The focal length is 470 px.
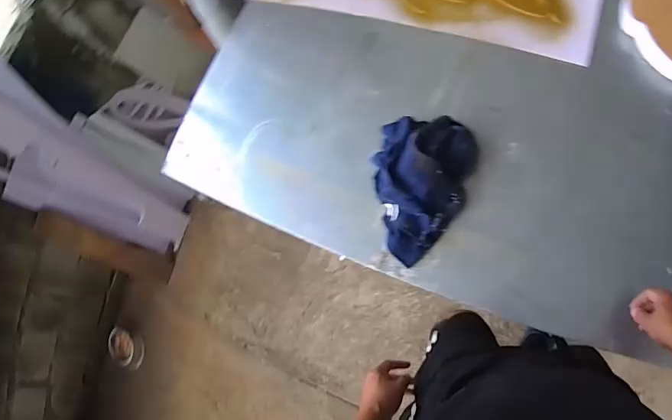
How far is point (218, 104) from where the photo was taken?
3.615ft

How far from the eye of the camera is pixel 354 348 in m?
1.620

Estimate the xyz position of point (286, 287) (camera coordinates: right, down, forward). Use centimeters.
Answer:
(-19.0, 29.0, 175.7)

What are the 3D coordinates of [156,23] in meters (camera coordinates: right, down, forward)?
(-0.716, -0.681, 1.609)

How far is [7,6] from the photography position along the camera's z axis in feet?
4.005

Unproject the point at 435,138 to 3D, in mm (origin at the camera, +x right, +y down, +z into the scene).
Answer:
(173, -124, 800)

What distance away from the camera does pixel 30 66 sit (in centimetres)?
124.1

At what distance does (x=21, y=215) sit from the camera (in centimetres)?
142.9

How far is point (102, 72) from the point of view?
1.498 m

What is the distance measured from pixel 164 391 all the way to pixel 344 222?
1.427 metres

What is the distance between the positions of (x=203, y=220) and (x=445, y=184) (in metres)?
1.394

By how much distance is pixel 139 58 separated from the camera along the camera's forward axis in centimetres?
161.2

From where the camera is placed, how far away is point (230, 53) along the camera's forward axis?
3.709 ft

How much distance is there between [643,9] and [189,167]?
1.038 metres

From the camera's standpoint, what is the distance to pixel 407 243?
0.839 meters

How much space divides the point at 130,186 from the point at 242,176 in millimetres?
916
